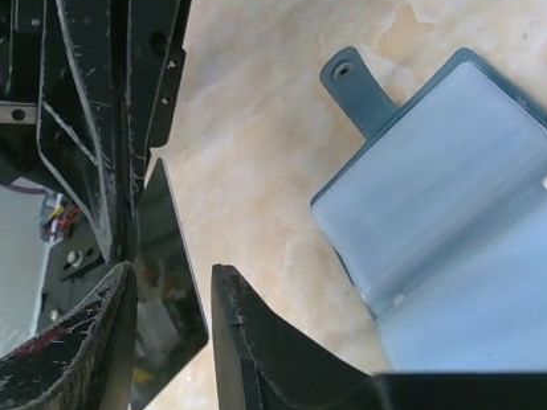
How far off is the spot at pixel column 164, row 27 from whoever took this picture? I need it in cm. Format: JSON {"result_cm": 20.8}
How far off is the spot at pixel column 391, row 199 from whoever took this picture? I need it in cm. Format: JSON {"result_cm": 25.5}
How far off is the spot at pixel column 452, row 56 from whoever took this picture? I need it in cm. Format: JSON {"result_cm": 27.2}
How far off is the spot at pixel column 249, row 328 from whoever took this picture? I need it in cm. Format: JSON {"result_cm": 9.9}
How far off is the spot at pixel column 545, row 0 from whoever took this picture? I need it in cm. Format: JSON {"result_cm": 25.6}
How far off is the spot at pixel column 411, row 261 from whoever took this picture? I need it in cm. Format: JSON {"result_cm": 24.1}
